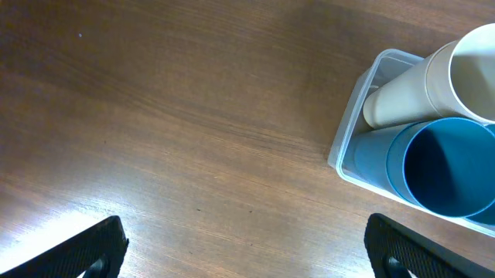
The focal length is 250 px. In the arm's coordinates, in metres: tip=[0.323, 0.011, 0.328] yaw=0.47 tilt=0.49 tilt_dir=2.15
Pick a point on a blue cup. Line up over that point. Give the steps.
Blue cup: pixel (441, 157)
Where the gripper would land: (258, 165)
Offset right in the image ≈ 0.211 m
Offset up in the image ≈ 0.023 m
Image right, in the arm's axes = (cos(yaw), sin(yaw)) = (cos(0.47), sin(0.47)) = (0.892, 0.453)
Image up, in the arm's axes = (-sin(yaw), cos(yaw)) = (-0.453, 0.892)
Move = offset right × image right + offset up × image up = 0.211 × (0.892, 0.453) + 0.023 × (-0.453, 0.892) = (0.178, 0.116) m
Target = tip + move = (0.323, 0.011) + (0.178, 0.116) = (0.501, 0.127) m
Distance to move = √(0.178² + 0.116²) = 0.212 m
Lined up to begin with (within 0.02 m)? 0.212 ≥ 0.02, so no
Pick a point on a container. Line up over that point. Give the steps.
Container: pixel (394, 61)
Where the gripper would land: (258, 165)
Offset right in the image ≈ 0.182 m
Offset up in the image ≈ 0.149 m
Image right, in the arm's axes = (cos(yaw), sin(yaw)) = (cos(0.47), sin(0.47)) = (0.892, 0.453)
Image up, in the arm's axes = (-sin(yaw), cos(yaw)) = (-0.453, 0.892)
Move = offset right × image right + offset up × image up = 0.182 × (0.892, 0.453) + 0.149 × (-0.453, 0.892) = (0.095, 0.215) m
Target = tip + move = (0.323, 0.011) + (0.095, 0.215) = (0.418, 0.226) m
Distance to move = √(0.095² + 0.215²) = 0.235 m
Lined up to begin with (within 0.02 m)? 0.235 ≥ 0.02, so no
